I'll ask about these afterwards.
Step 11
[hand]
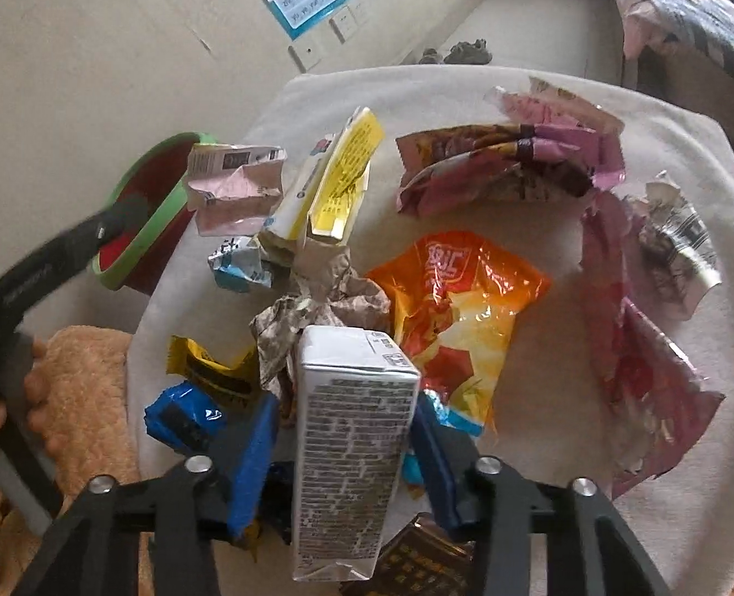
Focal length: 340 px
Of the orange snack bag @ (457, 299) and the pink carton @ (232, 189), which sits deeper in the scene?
the pink carton
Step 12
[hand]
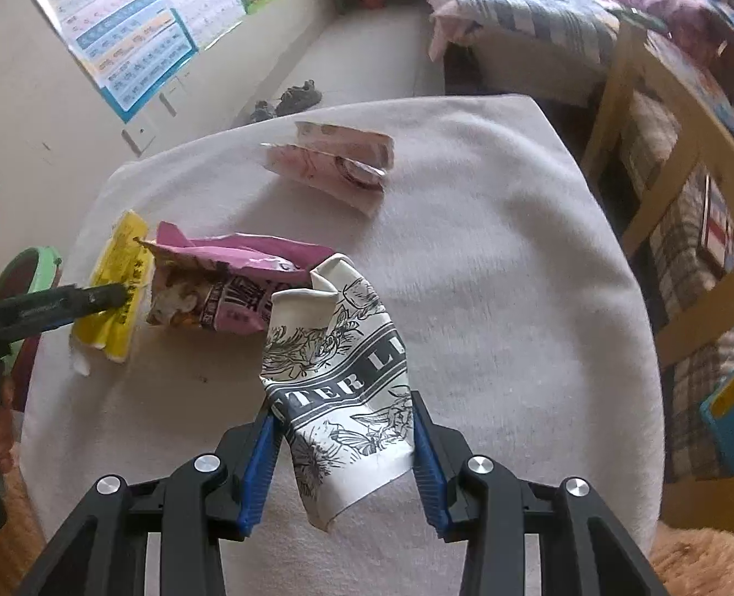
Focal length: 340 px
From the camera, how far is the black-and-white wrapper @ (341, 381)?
4.3 in
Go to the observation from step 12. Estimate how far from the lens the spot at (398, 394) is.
4.2 in
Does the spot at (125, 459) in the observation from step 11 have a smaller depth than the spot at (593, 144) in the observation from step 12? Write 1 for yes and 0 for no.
1
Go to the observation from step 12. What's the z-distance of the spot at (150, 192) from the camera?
12.0 in
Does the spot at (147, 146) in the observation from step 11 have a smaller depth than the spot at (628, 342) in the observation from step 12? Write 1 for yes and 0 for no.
0
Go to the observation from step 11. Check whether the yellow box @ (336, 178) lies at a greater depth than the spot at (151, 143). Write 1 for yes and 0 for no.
0
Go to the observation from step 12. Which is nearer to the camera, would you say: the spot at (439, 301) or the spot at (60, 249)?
the spot at (439, 301)
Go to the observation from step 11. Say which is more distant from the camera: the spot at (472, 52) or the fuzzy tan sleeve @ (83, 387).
the spot at (472, 52)
